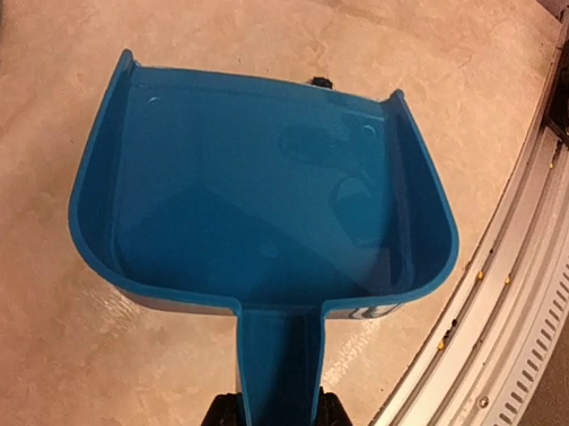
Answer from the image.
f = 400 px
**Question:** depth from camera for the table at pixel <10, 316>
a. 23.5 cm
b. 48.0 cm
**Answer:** a.

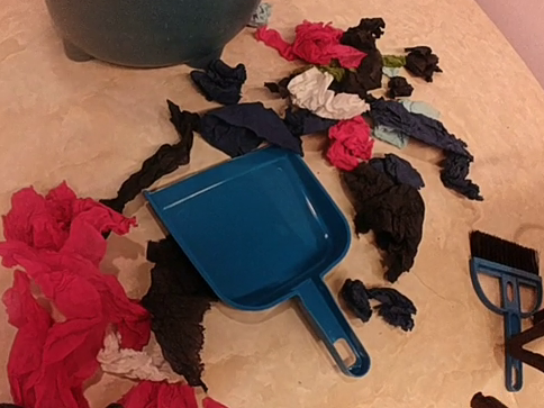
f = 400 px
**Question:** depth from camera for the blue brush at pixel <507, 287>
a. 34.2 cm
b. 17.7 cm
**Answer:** a.

